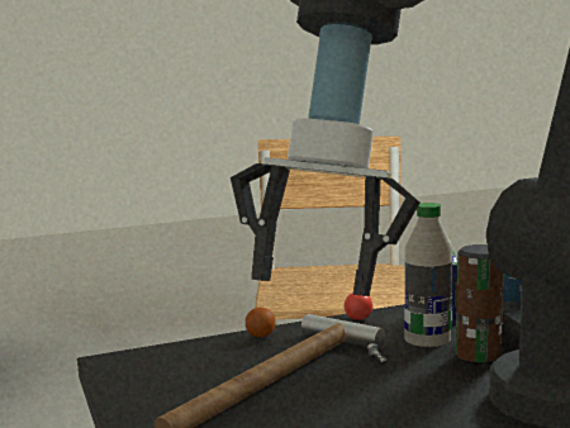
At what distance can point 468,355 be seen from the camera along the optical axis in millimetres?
897

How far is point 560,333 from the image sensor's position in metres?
0.74

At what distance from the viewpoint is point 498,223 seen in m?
0.77

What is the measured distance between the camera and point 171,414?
75.0 centimetres

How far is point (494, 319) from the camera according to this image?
2.905ft

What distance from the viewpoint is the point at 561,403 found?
0.72 meters

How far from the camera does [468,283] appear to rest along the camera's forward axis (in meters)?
0.88

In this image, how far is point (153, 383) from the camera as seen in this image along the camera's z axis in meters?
0.89
